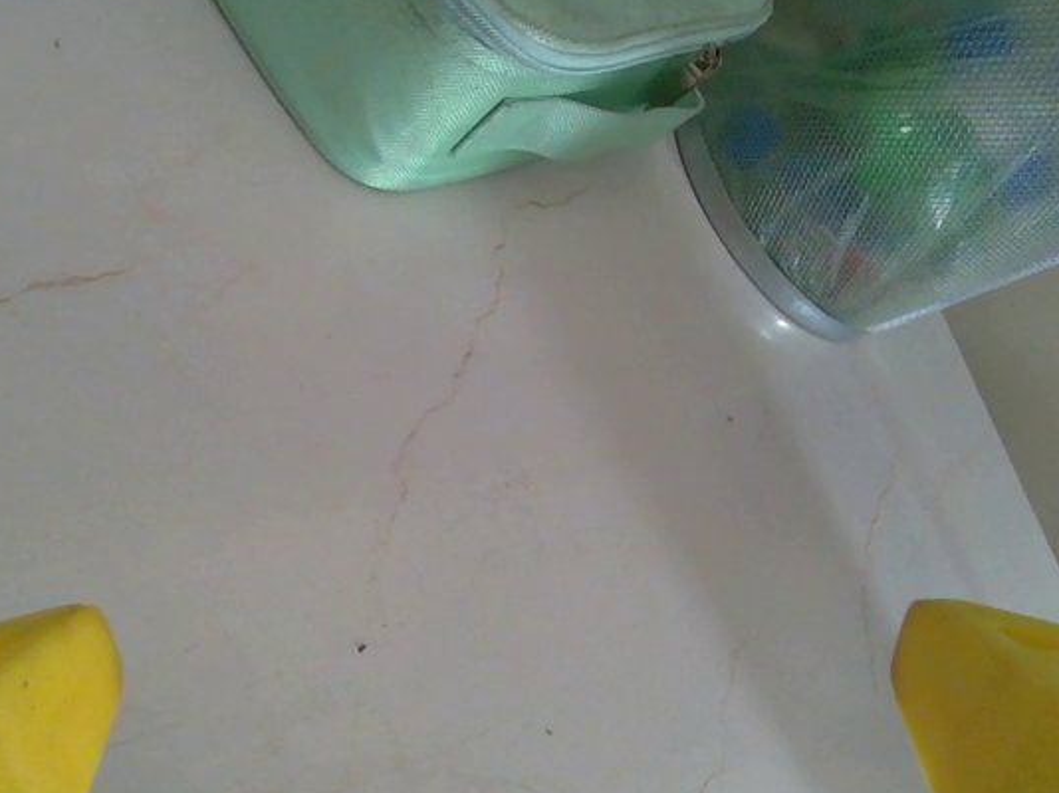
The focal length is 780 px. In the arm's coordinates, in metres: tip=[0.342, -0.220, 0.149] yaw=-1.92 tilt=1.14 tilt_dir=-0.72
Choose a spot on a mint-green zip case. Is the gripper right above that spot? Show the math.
Mint-green zip case: at (490, 18)
Where the gripper would land: (158, 738)
Gap right in the image ≈ 0.026 m
Gap up in the image ≈ 0.187 m
Image right, in the arm's axes = (cos(yaw), sin(yaw)) = (cos(-1.92), sin(-1.92)) = (-0.342, -0.940)
Image up, in the arm's axes = (-sin(yaw), cos(yaw)) = (0.940, -0.342)
Move = gap right * image right + gap up * image up = 0.026 * (-0.342, -0.940) + 0.187 * (0.940, -0.342) = (0.167, -0.088) m
Goal = tip + move = (0.342, -0.220) + (0.167, -0.088) = (0.509, -0.308) m
Length of the move = sqrt(0.167^2 + (-0.088)^2) = 0.189 m
Lined up (within 0.02 m)? 0.189 >= 0.02, so no
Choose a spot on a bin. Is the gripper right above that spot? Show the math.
Bin: at (927, 137)
Where the gripper would land: (158, 738)
Gap right in the image ≈ 0.257 m
Gap up in the image ≈ 0.259 m
Image right, in the arm's axes = (cos(yaw), sin(yaw)) = (cos(-1.92), sin(-1.92)) = (-0.342, -0.940)
Image up, in the arm's axes = (-sin(yaw), cos(yaw)) = (0.940, -0.342)
Move = gap right * image right + gap up * image up = 0.257 * (-0.342, -0.940) + 0.259 * (0.940, -0.342) = (0.156, -0.330) m
Goal = tip + move = (0.342, -0.220) + (0.156, -0.330) = (0.498, -0.550) m
Length of the move = sqrt(0.156^2 + (-0.330)^2) = 0.365 m
Lined up (within 0.02 m)? 0.365 >= 0.02, so no
